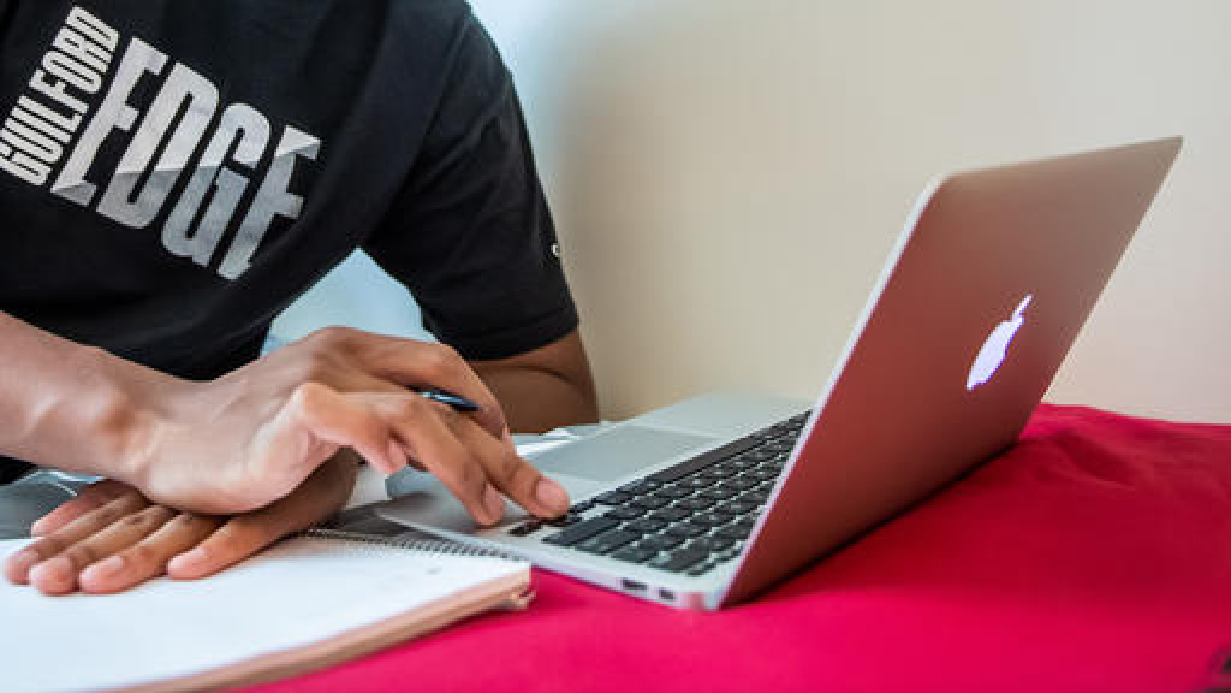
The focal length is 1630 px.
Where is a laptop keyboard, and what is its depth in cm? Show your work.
Pixel: (681, 506)
Endpoints: (515, 535), (794, 446)
Apparent size = √((794 - 515)² + (535 - 446)²) = 293 px
Real size ≈ 14.1 cm
Distance from the camera = focal length · real size / apparent size = 1630 · 14.1 / 293 = 78.4 cm
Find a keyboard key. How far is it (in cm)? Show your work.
Pixel: (703, 460)
Endpoints: (655, 480), (756, 441)
Apparent size = √((756 - 655)² + (480 - 441)²) = 108 px
Real size ≈ 5.8 cm
Distance from the camera = focal length · real size / apparent size = 1630 · 5.8 / 108 = 87.5 cm
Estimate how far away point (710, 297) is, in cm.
129.5
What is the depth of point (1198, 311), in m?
1.055
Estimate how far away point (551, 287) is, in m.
1.272
